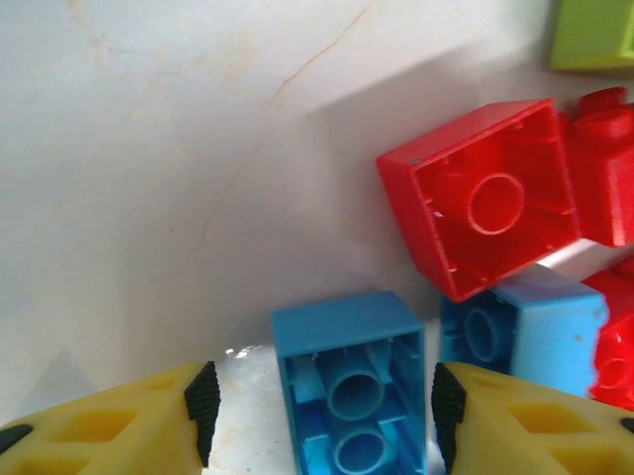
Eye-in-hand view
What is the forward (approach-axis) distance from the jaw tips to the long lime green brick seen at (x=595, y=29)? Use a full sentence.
Looking down the gripper's axis, the fingertips are behind the long lime green brick seen at (x=595, y=29) by 2.1 centimeters.
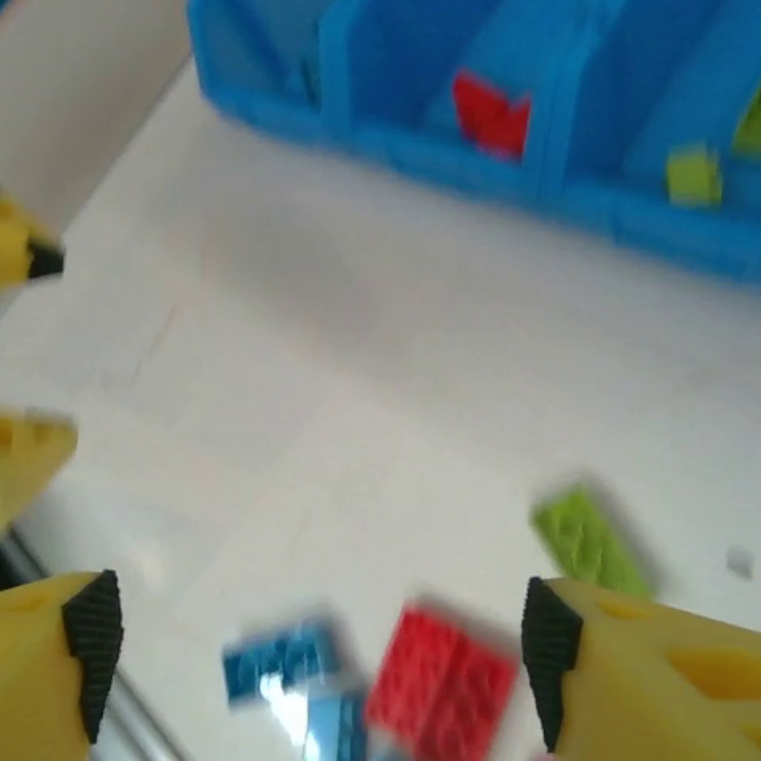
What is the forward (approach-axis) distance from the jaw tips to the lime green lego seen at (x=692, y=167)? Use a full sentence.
Looking down the gripper's axis, the fingertips are behind the lime green lego seen at (x=692, y=167) by 28.6 centimeters.
